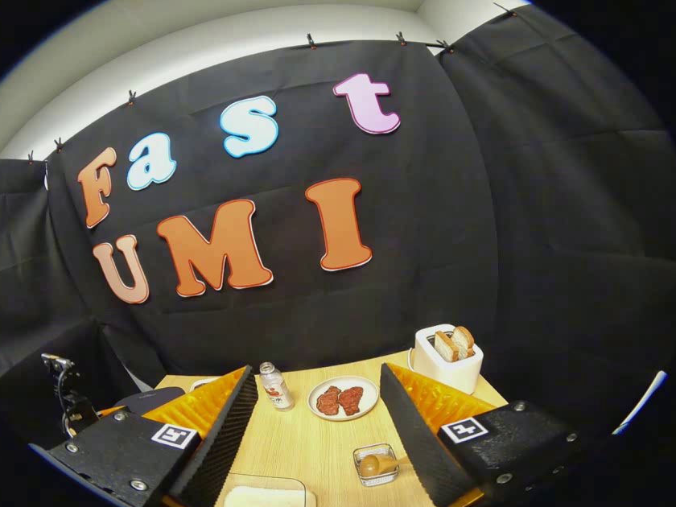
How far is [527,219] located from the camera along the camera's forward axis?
64.1 centimetres

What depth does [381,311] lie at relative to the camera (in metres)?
0.835

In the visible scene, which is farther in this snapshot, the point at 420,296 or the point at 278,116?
the point at 420,296

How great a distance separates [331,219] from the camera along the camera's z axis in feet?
2.495

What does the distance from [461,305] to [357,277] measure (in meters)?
0.411

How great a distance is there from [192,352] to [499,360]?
1.222 meters

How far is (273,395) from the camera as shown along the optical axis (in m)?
0.580

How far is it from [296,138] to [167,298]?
0.777 meters

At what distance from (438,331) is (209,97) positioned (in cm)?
108.3

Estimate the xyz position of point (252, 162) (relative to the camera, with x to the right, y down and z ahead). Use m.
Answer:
(-0.255, -0.317, 0.709)

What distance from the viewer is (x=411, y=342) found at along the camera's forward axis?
87.0cm

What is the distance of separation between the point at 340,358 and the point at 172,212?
825 millimetres

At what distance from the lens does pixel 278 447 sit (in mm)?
440

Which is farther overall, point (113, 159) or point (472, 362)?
point (113, 159)

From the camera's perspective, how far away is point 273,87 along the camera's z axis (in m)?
0.662

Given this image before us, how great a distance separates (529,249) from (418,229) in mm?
385

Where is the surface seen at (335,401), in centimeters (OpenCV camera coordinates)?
(0.2, 46.0, 59.9)

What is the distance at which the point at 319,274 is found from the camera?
2.611 ft

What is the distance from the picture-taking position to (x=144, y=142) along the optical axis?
65.6 cm

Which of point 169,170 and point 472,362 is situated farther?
point 169,170

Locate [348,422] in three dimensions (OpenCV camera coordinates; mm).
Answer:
(39, 479, 520)
